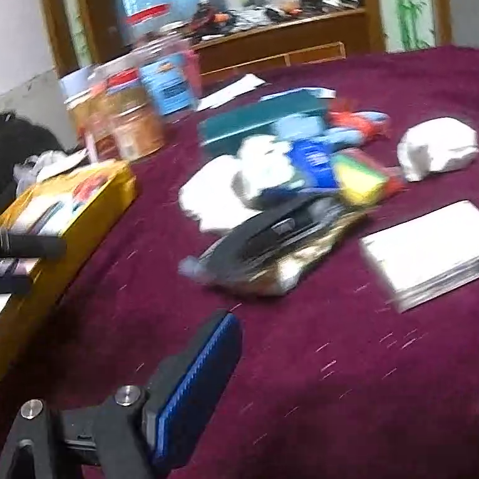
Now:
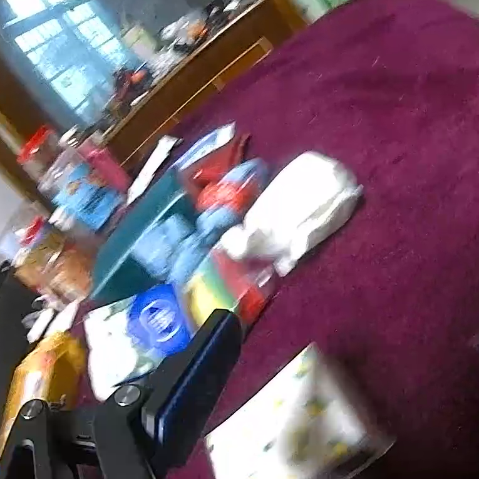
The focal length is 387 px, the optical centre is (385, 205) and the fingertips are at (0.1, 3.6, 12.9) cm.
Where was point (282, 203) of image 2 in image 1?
[437, 136]
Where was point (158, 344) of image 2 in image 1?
[313, 172]
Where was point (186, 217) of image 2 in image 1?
[324, 123]
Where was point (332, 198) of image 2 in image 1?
[467, 146]
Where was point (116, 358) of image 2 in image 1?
[270, 170]
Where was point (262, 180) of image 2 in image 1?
[388, 126]
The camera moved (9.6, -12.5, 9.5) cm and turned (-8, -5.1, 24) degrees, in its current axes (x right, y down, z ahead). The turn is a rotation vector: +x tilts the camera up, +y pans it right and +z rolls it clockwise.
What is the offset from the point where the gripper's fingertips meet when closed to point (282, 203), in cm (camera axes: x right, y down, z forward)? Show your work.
Match in image 1: (437, 136)
Lens distortion: small
With the camera's turn undone = (437, 136) rotated by (8, 5.1, -24) degrees = (428, 55)
Parallax in y = 55 − 203 = -148 px
Pixels from centre = 55 − 205 = -150 px
Depth = (focal length × move down − pixels from centre × move ahead) ÷ parallax = (387 × (-12.5) − (-150) × 9.5) ÷ (-148) = (-4837.5 − (-1425)) ÷ (-148) = -3412.5 ÷ (-148) = 23.1 cm
Right of the camera ≈ -6.3 cm
Down from the camera ≈ -0.1 cm
Offset = (right, down, depth) − fingertips = (-6.3, -0.1, 23.1) − (0.1, 3.6, 12.9) = (-6.4, -3.7, 10.2) cm
Is that point where the fingertips would close? no
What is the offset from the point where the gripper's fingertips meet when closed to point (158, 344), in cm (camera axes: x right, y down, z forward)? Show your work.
Match in image 1: (313, 172)
Lens distortion: too large to triangulate
Depth ≈ 19.9 cm
Right of the camera ≈ -14.1 cm
Down from the camera ≈ 8.7 cm
Offset = (right, down, depth) − fingertips = (-14.1, 8.7, 19.9) − (0.1, 3.6, 12.9) = (-14.2, 5.1, 7.0) cm
Is that point where the fingertips would close? no
